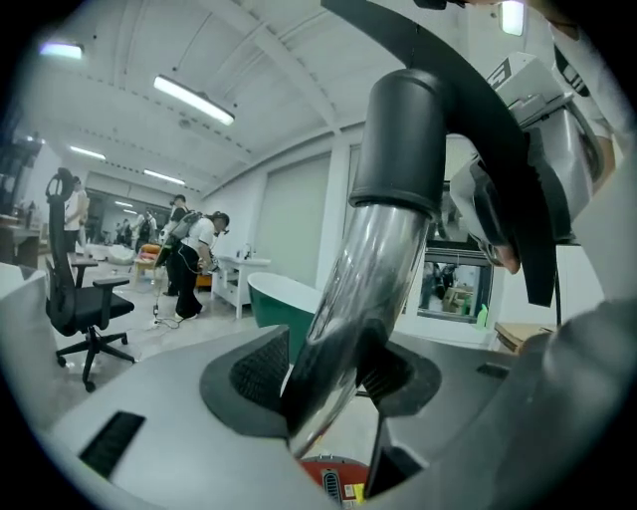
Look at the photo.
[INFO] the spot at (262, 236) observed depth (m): 2.58
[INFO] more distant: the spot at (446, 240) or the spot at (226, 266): spot at (226, 266)
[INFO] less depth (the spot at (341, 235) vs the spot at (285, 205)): spot at (341, 235)
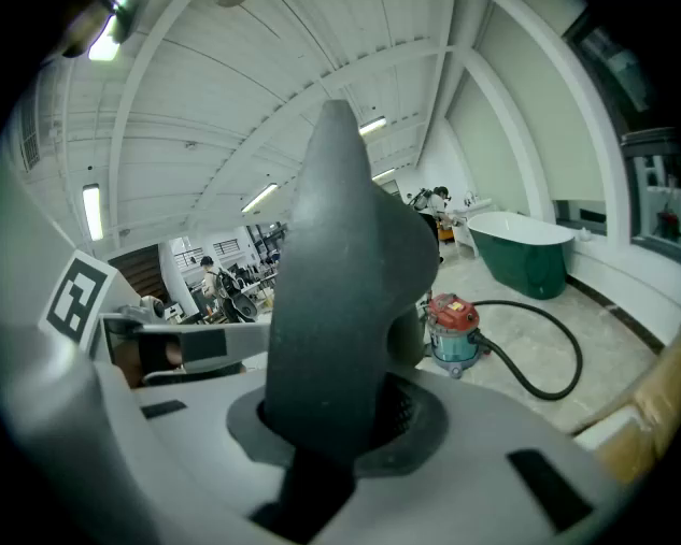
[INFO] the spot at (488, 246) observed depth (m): 1.28
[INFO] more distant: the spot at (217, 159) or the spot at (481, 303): spot at (217, 159)
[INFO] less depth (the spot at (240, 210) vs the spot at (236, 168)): spot at (236, 168)
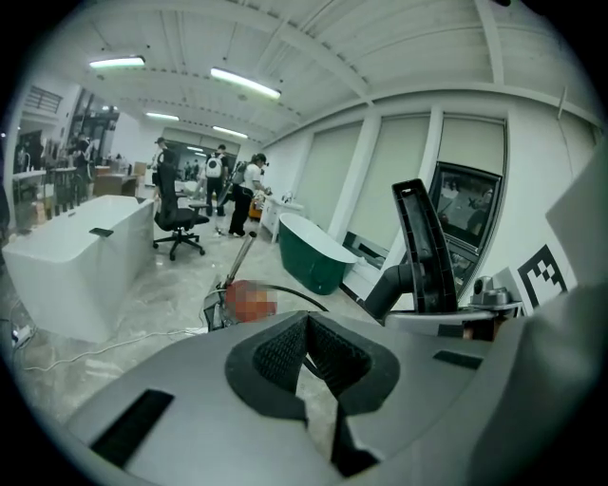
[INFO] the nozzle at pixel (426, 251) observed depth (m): 0.14
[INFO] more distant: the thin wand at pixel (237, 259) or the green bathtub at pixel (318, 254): green bathtub
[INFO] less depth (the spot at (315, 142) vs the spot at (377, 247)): spot at (377, 247)
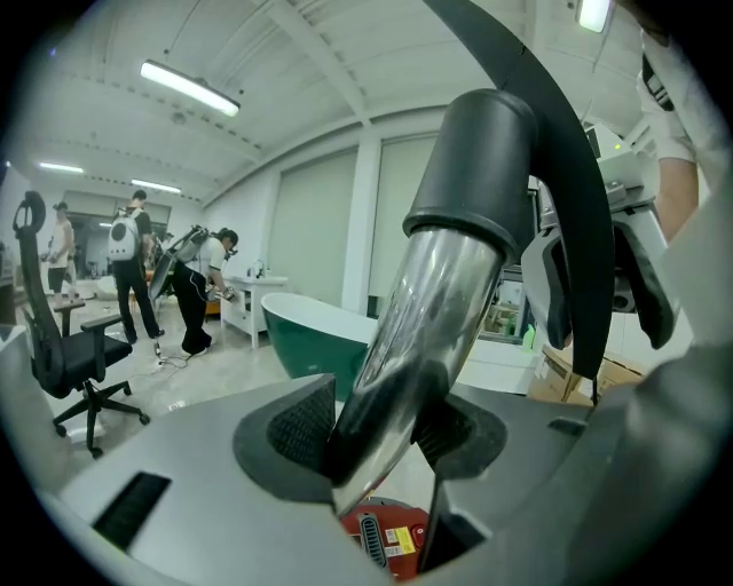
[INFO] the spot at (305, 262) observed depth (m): 2.12
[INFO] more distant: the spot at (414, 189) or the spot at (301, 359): spot at (414, 189)
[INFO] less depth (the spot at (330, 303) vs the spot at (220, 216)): spot at (330, 303)
